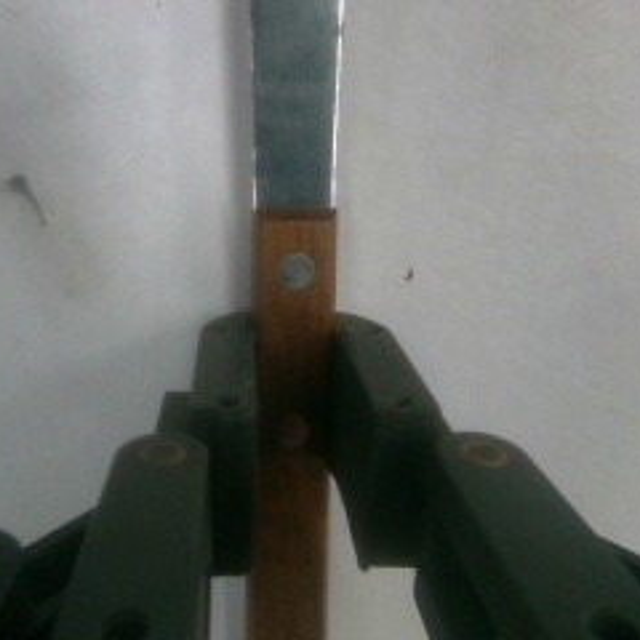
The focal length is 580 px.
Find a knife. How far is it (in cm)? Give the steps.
Location: (294, 108)
Edges: (258, 319), (335, 320)
Size in pixels = √((335 - 258)² + (320 - 319)²) = 77 px
Physical size ≈ 1.2 cm
Depth = focal length × physical size / size in pixels = 580 × 1.2 / 77 = 9.0 cm
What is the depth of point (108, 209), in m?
0.101
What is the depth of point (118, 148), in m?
0.099
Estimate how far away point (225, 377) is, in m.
0.075
